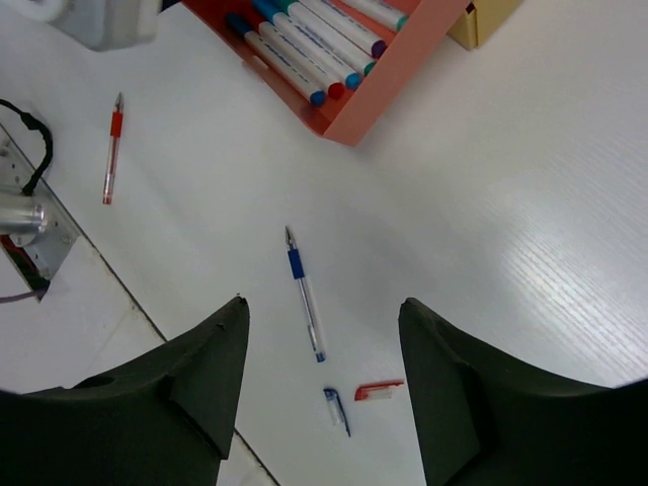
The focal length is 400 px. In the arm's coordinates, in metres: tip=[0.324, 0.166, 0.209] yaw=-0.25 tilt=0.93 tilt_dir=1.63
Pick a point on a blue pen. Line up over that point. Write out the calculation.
Blue pen: at (294, 253)
Where the gripper would land: (421, 273)
Offset right in the picture: about -0.125 m
Offset up in the picture: about 0.019 m
Picture right, in the arm's axes = (cos(yaw), sin(yaw)) = (cos(-0.25), sin(-0.25)) = (0.969, -0.247)
Picture up, in the arm's axes = (-sin(yaw), cos(yaw)) = (0.247, 0.969)
Move = offset right * picture right + offset up * picture up = -0.125 * (0.969, -0.247) + 0.019 * (0.247, 0.969) = (-0.116, 0.049) m
Goal = tip + move = (0.324, 0.166) + (-0.116, 0.049) = (0.208, 0.215) m
Distance to move = sqrt((-0.116)^2 + 0.049^2) = 0.126 m
Lined up before the move (within 0.02 m)? 0.126 >= 0.02, so no
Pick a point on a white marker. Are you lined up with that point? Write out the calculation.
White marker: at (388, 15)
Where the gripper would land: (421, 273)
Offset right in the picture: about -0.007 m
Offset up in the picture: about 0.187 m
Picture right, in the arm's axes = (cos(yaw), sin(yaw)) = (cos(-0.25), sin(-0.25)) = (0.969, -0.247)
Picture up, in the arm's axes = (-sin(yaw), cos(yaw)) = (0.247, 0.969)
Move = offset right * picture right + offset up * picture up = -0.007 * (0.969, -0.247) + 0.187 * (0.247, 0.969) = (0.039, 0.183) m
Goal = tip + move = (0.324, 0.166) + (0.039, 0.183) = (0.363, 0.349) m
Distance to move = sqrt(0.039^2 + 0.183^2) = 0.187 m
Lined up (within 0.02 m)? 0.187 >= 0.02, so no
